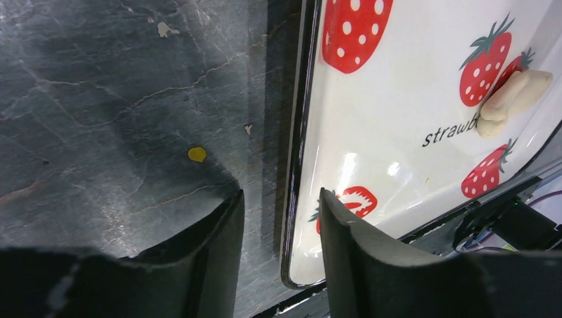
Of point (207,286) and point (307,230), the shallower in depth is point (207,286).
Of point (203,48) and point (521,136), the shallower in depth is point (203,48).
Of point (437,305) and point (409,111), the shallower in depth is point (437,305).
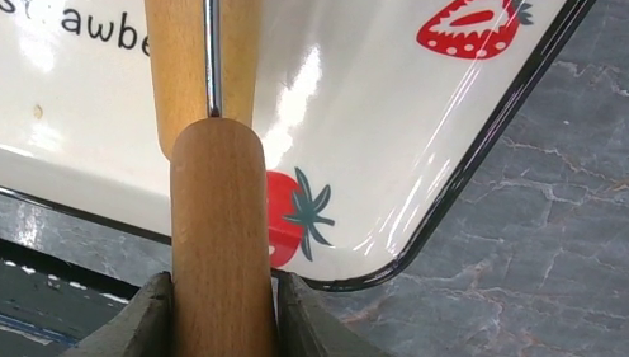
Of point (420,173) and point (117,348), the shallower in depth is point (117,348).
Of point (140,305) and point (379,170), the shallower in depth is point (140,305).
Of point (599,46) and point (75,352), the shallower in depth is point (75,352).
